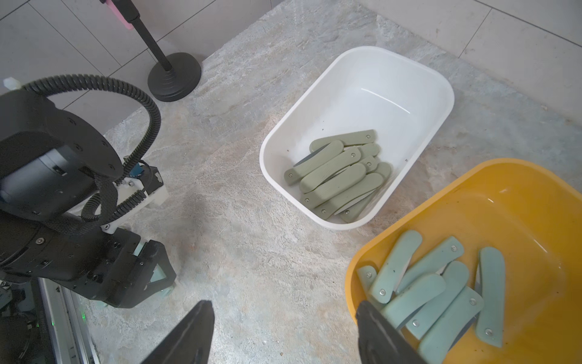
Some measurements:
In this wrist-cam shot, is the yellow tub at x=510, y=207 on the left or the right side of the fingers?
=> right
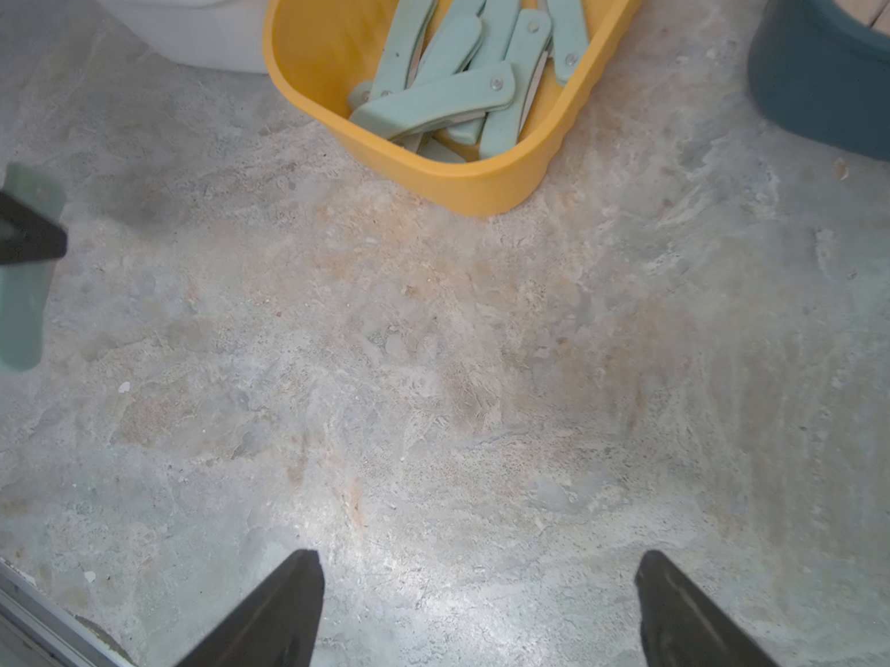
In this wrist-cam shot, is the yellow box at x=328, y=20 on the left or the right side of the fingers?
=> left
